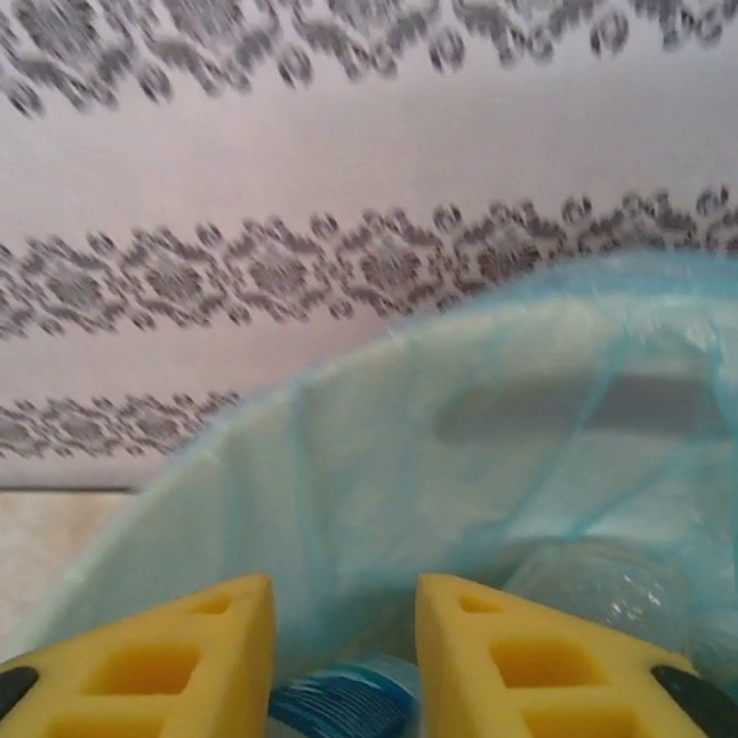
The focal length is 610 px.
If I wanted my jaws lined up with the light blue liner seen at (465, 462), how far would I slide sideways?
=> Right 39mm.
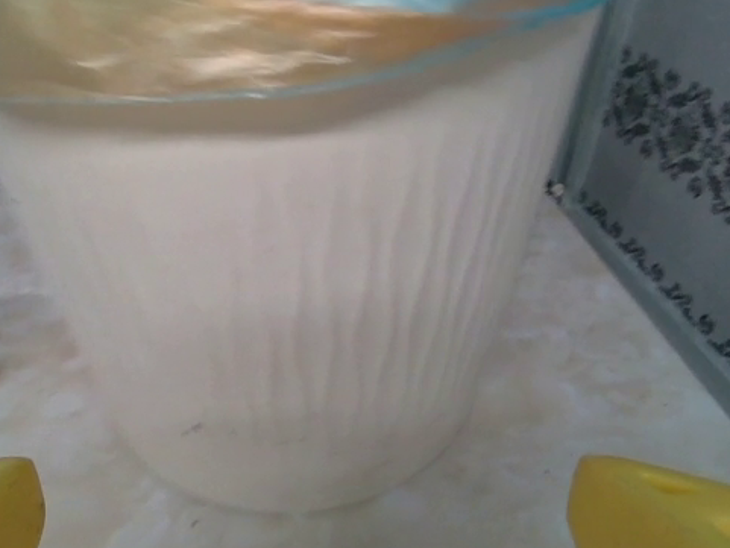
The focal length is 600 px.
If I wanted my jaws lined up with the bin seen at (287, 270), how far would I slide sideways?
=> Left 4mm.
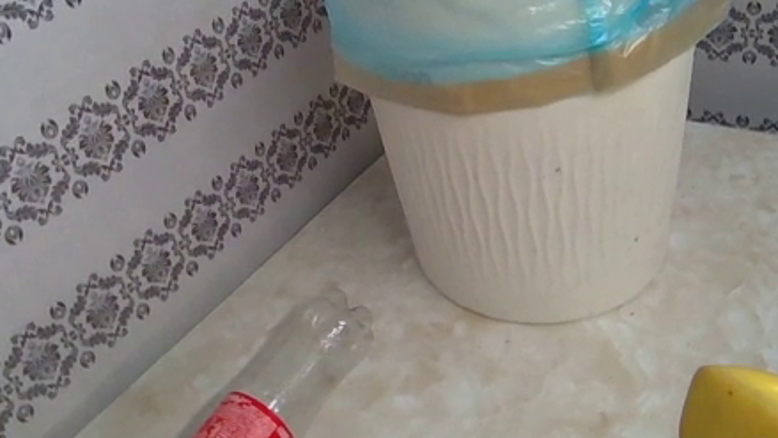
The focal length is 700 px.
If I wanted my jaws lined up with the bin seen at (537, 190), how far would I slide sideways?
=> Right 135mm.
